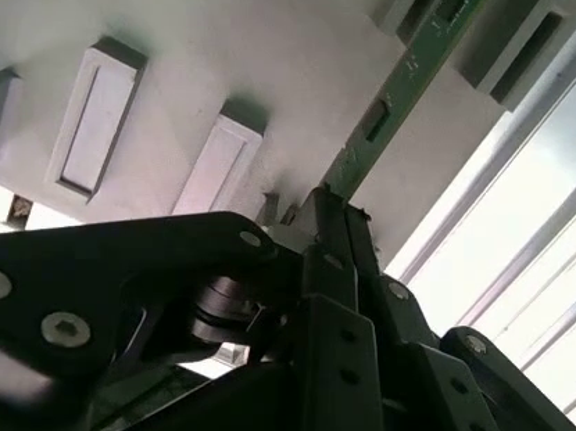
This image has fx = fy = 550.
How far does the surface at (x=325, y=408) lie from the point of view of this shot?
2.9 inches
Does the camera see the surface at (x=271, y=36) at a greater distance than the surface at (x=167, y=298)?
yes
How far from the camera would you say the surface at (x=505, y=402) is?
4.2 inches
